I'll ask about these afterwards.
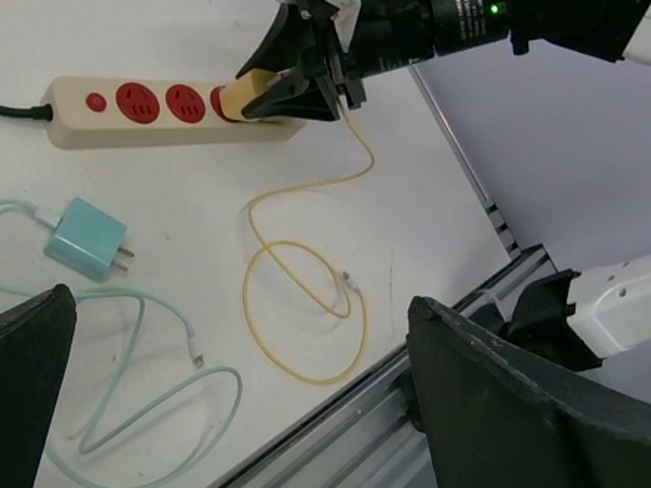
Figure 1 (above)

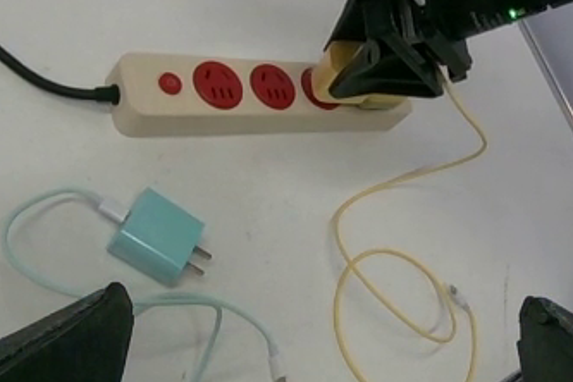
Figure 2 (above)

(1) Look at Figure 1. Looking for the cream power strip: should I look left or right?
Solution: Left
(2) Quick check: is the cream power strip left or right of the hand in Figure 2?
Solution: Left
